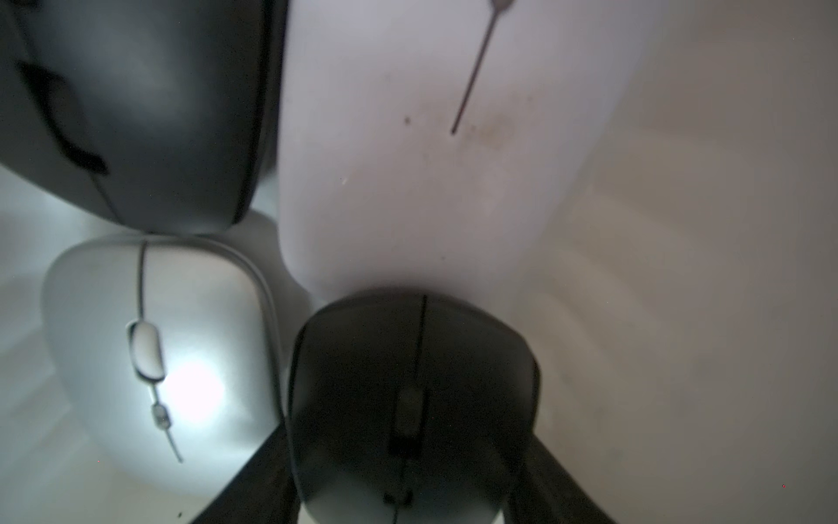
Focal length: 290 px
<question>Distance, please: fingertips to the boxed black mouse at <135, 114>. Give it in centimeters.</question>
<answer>The gap from the gripper tips to the boxed black mouse at <135, 114> is around 9.8 cm.</answer>
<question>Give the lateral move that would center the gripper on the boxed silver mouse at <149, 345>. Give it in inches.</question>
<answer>The side offset from the fingertips to the boxed silver mouse at <149, 345> works out to 2.3 in left.</answer>
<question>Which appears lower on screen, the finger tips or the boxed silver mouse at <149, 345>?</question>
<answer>In the picture, the finger tips appear lower than the boxed silver mouse at <149, 345>.</answer>
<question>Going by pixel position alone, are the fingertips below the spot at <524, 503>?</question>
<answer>No.</answer>
